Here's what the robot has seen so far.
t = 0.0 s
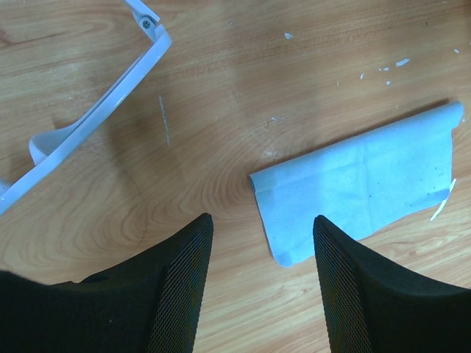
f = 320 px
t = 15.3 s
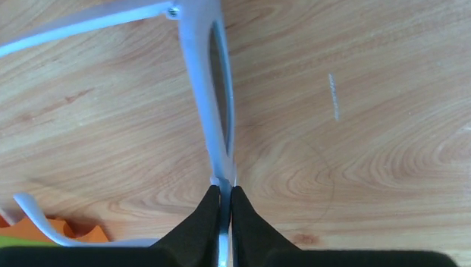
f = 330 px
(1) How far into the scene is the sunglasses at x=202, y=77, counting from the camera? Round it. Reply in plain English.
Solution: The scene depth at the sunglasses at x=202, y=77 is 4 inches.
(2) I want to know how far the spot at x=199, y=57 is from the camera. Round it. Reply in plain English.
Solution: The spot at x=199, y=57 is at a depth of 4 inches.
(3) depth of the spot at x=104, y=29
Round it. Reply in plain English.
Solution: The z-distance from the camera to the spot at x=104, y=29 is 5 inches.
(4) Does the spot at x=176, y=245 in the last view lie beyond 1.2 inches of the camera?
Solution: yep
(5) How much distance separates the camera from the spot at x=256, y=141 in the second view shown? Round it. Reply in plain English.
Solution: The range from the camera to the spot at x=256, y=141 in the second view shown is 6 inches.
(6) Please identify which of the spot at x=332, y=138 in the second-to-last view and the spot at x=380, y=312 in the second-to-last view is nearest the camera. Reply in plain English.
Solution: Of the spot at x=332, y=138 in the second-to-last view and the spot at x=380, y=312 in the second-to-last view, the one in front from the camera's view is the spot at x=380, y=312 in the second-to-last view.
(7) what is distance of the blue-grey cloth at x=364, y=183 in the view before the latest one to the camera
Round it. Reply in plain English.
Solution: From the look of it, the blue-grey cloth at x=364, y=183 in the view before the latest one is 7 inches from the camera.
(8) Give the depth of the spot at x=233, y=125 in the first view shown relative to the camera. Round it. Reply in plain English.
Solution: The distance between the lens and the spot at x=233, y=125 in the first view shown is 6 inches.
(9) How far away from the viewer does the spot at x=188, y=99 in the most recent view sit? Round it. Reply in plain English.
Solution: The camera's distance to the spot at x=188, y=99 in the most recent view comes out to 6 inches.
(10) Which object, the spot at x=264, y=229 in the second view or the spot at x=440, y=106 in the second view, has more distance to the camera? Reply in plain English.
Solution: Depth comparison of the spot at x=264, y=229 in the second view and the spot at x=440, y=106 in the second view: the farther is the spot at x=440, y=106 in the second view.
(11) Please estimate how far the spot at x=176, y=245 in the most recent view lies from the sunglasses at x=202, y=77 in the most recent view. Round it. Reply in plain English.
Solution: In the real scene, the spot at x=176, y=245 in the most recent view and the sunglasses at x=202, y=77 in the most recent view are separated by 2 inches, point to point.
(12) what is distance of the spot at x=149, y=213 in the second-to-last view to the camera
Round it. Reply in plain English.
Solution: The z-distance from the camera to the spot at x=149, y=213 in the second-to-last view is 6 inches.
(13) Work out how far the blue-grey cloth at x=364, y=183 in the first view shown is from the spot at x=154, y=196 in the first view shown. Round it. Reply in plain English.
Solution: The straight-line distance between the blue-grey cloth at x=364, y=183 in the first view shown and the spot at x=154, y=196 in the first view shown is 5 inches.
